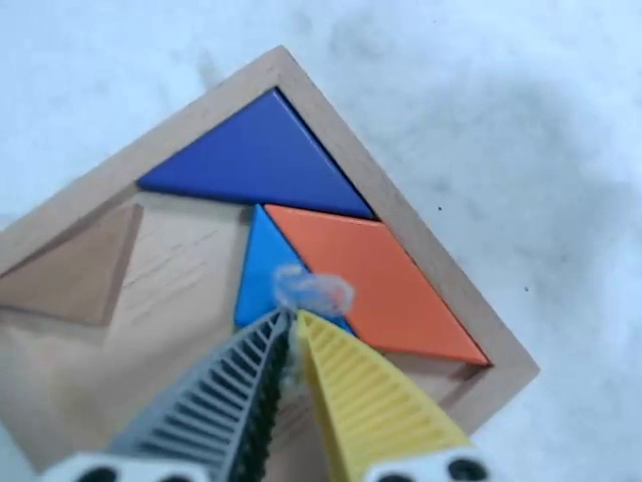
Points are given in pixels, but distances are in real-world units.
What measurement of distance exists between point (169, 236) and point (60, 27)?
0.252ft

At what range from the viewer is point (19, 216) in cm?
13.3

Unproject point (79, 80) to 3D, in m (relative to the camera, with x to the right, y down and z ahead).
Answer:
(-0.074, -0.050, 0.140)

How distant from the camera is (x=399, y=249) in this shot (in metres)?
0.13

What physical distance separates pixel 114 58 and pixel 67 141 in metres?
0.03

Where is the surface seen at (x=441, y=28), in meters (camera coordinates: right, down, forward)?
(0.040, -0.070, 0.150)

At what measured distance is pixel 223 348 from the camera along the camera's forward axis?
0.10m

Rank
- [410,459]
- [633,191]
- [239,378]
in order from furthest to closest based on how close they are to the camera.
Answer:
1. [633,191]
2. [239,378]
3. [410,459]

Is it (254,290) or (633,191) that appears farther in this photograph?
(633,191)

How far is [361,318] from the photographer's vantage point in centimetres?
12.4

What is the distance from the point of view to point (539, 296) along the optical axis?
13.8 cm

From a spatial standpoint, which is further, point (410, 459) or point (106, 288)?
point (106, 288)

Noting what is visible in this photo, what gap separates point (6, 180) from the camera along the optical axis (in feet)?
0.44

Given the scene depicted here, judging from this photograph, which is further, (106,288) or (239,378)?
(106,288)

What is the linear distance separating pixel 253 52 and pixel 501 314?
0.11 m

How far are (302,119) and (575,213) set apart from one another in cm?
9.0

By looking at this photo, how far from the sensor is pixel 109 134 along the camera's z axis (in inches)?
5.44

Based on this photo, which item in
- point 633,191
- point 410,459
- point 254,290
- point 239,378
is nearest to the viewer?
point 410,459

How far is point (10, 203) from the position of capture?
13.3 centimetres

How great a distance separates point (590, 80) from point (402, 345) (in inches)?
4.28

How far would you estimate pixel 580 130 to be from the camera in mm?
147

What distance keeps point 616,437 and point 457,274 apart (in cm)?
6.8

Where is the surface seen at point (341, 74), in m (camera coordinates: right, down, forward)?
(0.007, -0.053, 0.145)
